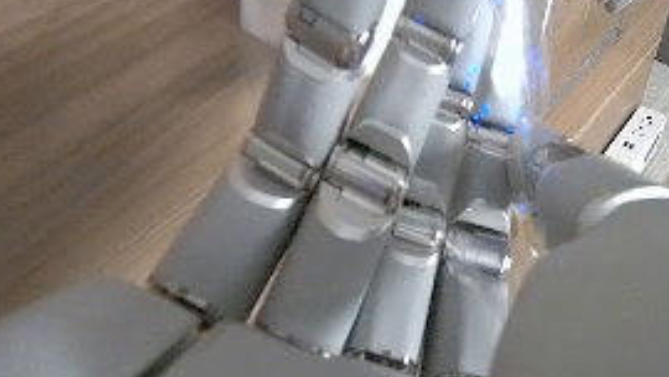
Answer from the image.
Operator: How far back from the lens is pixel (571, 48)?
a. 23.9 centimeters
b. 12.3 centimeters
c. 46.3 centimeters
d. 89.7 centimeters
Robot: c
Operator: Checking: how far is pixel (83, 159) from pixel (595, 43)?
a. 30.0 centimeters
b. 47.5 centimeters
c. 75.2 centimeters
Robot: b
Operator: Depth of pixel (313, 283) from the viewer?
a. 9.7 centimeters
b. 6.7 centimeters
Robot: a
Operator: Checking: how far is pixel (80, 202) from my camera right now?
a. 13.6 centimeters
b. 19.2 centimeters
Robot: b
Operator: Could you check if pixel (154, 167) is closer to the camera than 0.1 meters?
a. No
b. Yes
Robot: a
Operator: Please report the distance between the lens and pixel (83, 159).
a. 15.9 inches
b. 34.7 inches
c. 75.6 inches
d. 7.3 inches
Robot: d
